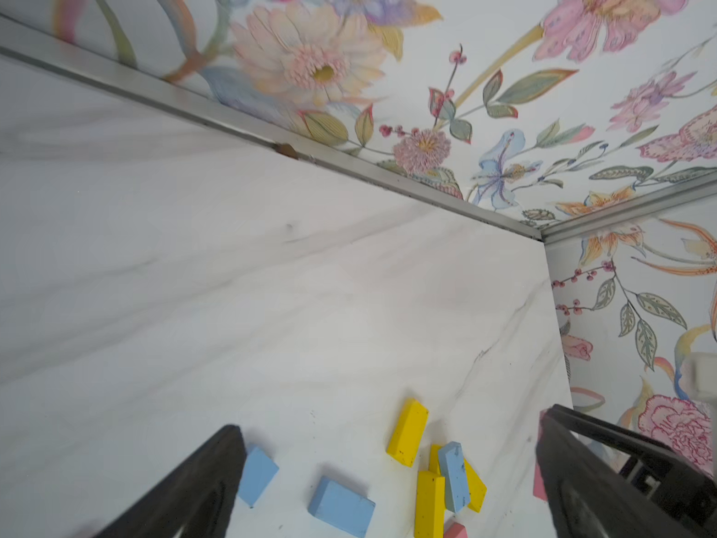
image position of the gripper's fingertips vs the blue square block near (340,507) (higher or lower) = higher
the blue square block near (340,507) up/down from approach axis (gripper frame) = down: 219 millimeters
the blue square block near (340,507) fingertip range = 244 millimeters
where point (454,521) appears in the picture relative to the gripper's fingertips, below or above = below
